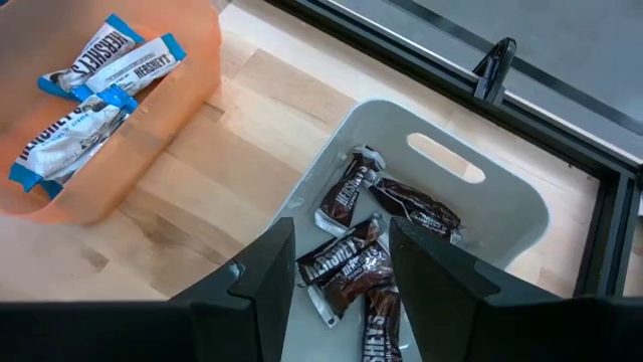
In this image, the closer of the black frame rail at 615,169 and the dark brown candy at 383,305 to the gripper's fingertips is the dark brown candy.
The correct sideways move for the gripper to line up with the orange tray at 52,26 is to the left.
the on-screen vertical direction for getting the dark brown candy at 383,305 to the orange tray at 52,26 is up
